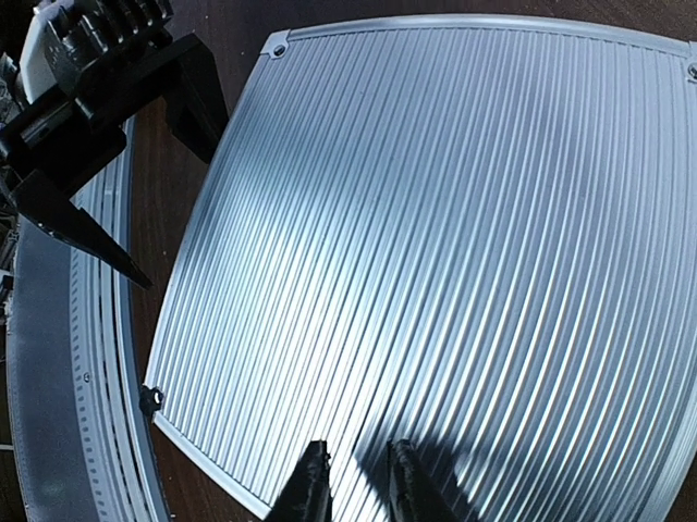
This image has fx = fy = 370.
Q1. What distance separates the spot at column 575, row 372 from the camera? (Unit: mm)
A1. The camera is 78mm from the spot at column 575, row 372.

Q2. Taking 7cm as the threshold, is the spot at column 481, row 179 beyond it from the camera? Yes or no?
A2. Yes

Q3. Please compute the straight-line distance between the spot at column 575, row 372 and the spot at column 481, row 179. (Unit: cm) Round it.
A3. 6cm

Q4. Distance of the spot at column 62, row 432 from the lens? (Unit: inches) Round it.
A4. The spot at column 62, row 432 sits about 12in away.

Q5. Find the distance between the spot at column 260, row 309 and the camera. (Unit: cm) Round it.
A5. Roughly 13cm.

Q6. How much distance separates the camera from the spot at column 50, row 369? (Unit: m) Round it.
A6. Depth: 0.32m.

